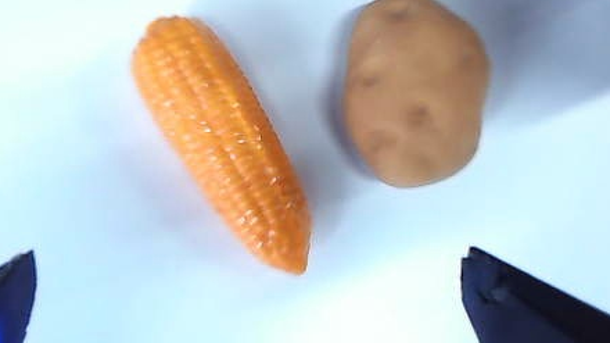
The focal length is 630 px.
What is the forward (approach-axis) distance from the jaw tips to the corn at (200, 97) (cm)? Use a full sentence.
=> The forward distance from the fingertips along the approach axis to the corn at (200, 97) is 15 centimeters.
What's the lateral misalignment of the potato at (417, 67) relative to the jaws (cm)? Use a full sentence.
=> Measured sideways from the fingers, the position of the potato at (417, 67) is 7 centimeters to the right.
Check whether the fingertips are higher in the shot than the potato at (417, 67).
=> No.
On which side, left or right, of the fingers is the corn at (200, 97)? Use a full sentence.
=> To center on the corn at (200, 97), the arm must translate left.
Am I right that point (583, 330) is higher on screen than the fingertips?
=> No.
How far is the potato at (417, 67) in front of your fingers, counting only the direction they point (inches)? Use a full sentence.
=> The approach depth from the fingertips to the potato at (417, 67) is about 6 inches.
